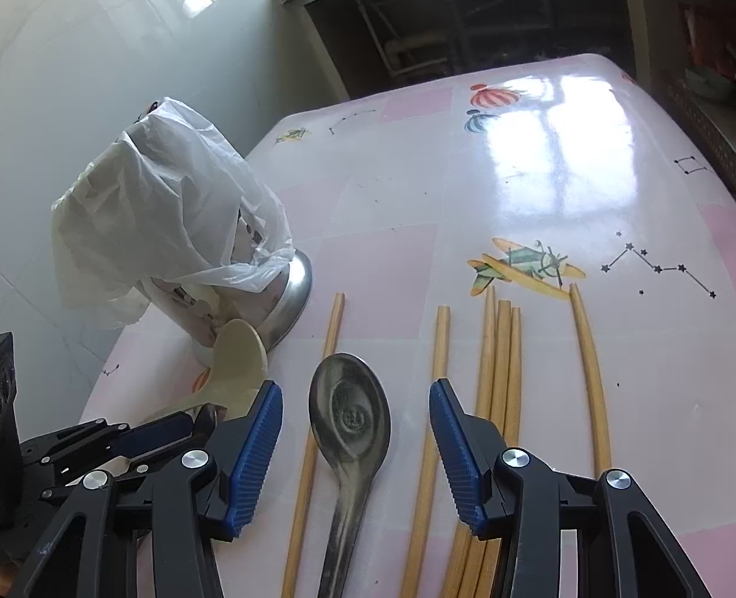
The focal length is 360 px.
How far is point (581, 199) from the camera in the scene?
21.2cm

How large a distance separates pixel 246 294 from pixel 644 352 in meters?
0.234

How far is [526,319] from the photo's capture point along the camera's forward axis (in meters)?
0.178

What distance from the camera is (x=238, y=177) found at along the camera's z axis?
0.637 ft

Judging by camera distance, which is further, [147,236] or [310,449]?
[310,449]

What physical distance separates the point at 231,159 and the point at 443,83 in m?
0.376

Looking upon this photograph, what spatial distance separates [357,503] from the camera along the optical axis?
0.150m

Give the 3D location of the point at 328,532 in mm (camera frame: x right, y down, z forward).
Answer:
(-19, 113, 147)

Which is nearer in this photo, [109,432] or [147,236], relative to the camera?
[147,236]

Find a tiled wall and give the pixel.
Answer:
[0, 123]

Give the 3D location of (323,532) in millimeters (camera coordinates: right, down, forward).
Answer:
(-21, 114, 147)

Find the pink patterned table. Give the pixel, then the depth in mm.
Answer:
[554, 164], 243 mm

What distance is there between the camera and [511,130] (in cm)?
29.4

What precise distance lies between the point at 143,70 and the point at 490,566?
2.874 ft

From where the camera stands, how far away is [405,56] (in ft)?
4.357

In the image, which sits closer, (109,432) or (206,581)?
(206,581)

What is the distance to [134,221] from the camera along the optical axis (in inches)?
5.74

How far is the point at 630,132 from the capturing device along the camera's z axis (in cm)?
23.2

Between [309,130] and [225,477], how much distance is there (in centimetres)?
50.5
